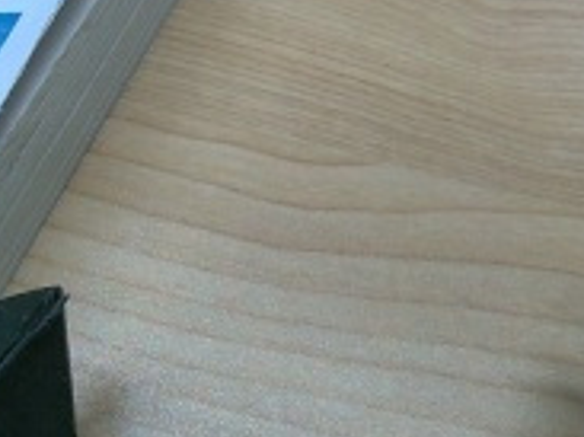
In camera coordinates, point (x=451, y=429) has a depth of 101 mm.
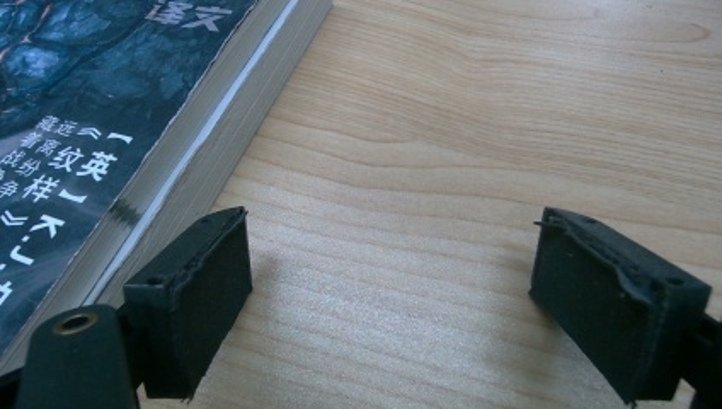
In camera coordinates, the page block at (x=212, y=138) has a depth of 104 mm.
